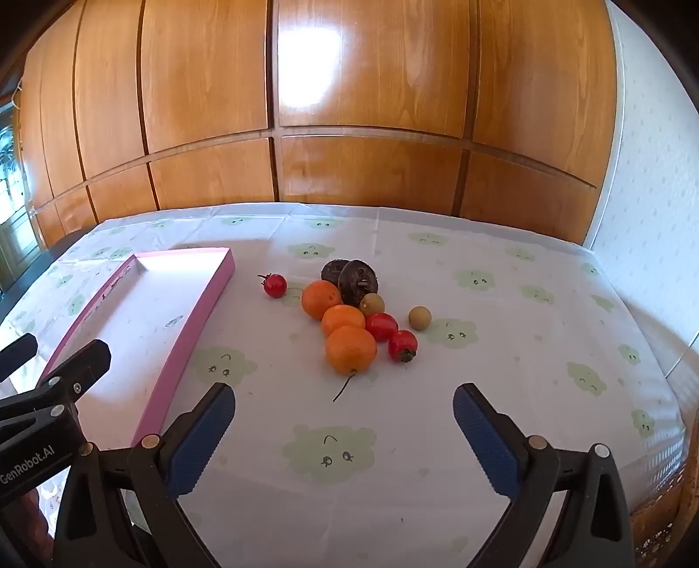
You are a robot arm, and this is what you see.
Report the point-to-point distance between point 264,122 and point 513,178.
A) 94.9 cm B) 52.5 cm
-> B)
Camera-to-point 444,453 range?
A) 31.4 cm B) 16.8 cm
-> B)
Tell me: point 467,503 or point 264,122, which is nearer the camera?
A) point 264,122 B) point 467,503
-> B)
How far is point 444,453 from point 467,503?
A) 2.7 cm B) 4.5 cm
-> B)
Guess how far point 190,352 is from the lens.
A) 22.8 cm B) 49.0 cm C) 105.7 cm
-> A)
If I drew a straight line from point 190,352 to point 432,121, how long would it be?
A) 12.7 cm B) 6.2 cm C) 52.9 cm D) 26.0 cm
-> C)
